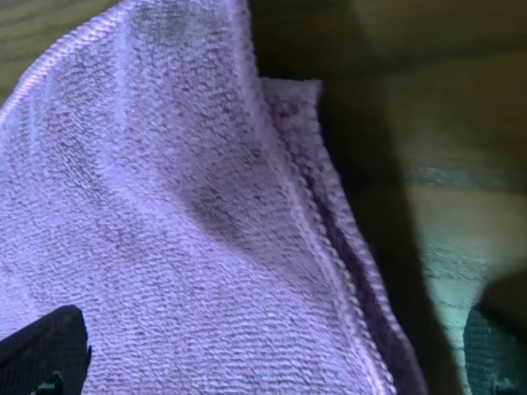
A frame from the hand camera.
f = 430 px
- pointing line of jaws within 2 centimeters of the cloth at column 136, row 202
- nope
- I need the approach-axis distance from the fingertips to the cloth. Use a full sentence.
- Only counting the approach direction, the cloth is forward of the fingertip plane by 4.7 centimeters.
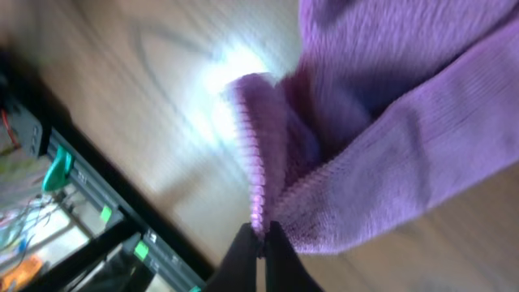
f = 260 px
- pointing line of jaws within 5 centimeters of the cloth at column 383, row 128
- nope
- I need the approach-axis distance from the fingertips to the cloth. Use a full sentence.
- Only counting the approach direction, the cloth is forward of the fingertip plane by 7.8 centimeters.
